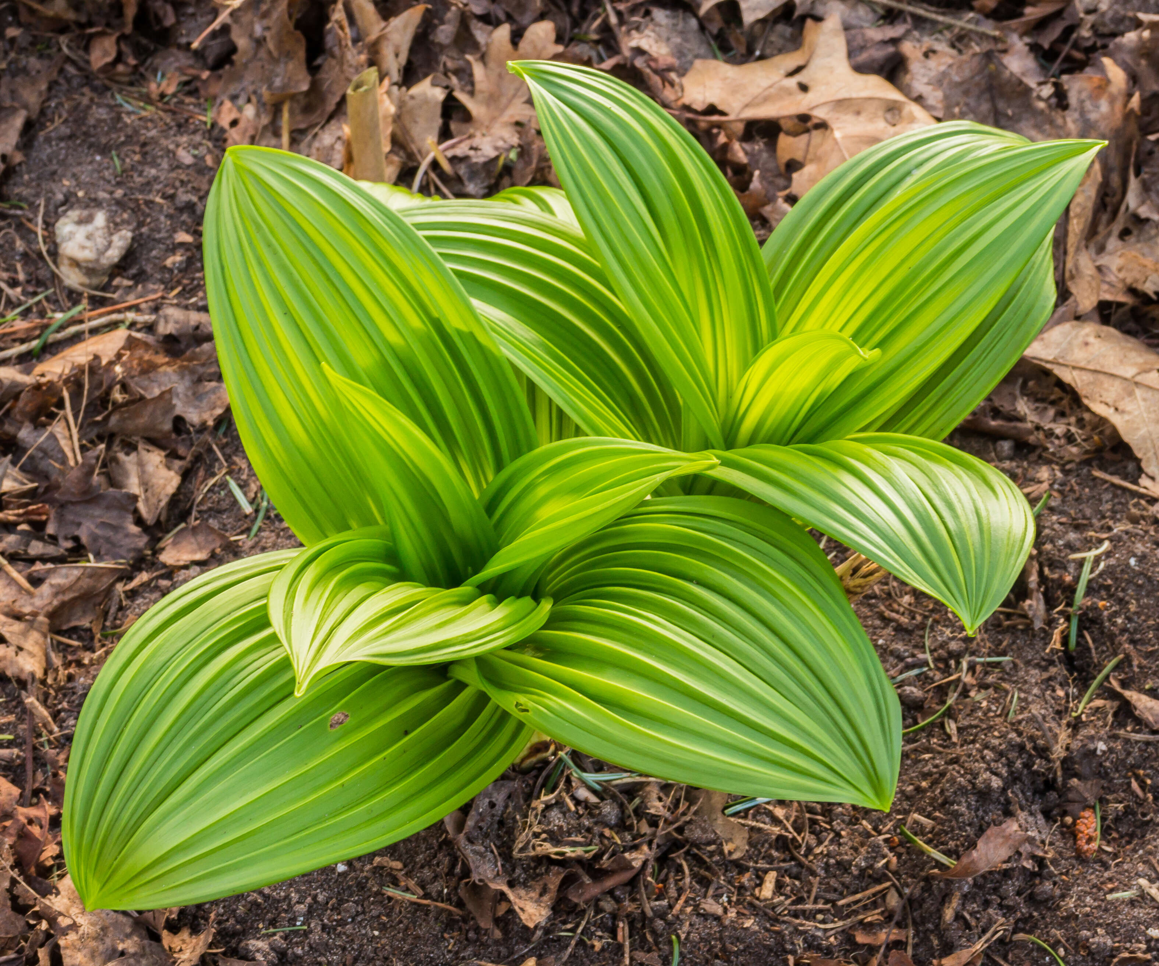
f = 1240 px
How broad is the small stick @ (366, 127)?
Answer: 1.6 centimeters
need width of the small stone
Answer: 3.9 centimeters
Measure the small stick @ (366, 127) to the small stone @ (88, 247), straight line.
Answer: 17.1 centimeters
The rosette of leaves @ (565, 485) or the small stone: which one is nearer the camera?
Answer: The rosette of leaves
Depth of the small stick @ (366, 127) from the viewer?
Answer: 65.3 centimeters
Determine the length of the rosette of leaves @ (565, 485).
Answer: 43.7 centimeters
